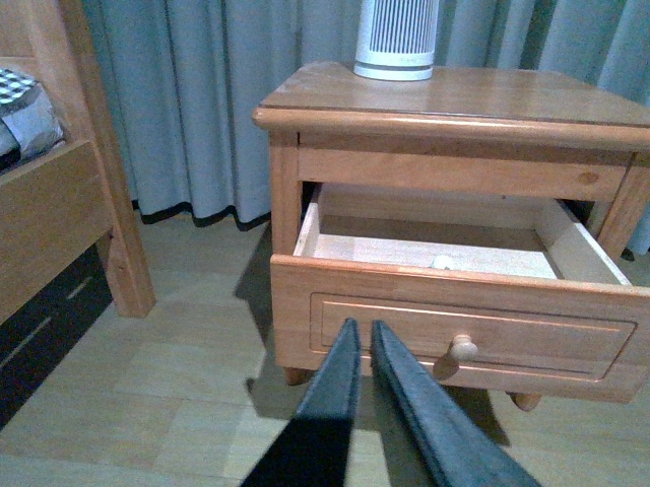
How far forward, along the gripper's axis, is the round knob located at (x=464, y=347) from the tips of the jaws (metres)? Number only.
0.205
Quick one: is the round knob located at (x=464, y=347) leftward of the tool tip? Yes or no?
No.
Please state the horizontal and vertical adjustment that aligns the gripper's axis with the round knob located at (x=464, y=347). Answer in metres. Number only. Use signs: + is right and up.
(0.123, -0.201)
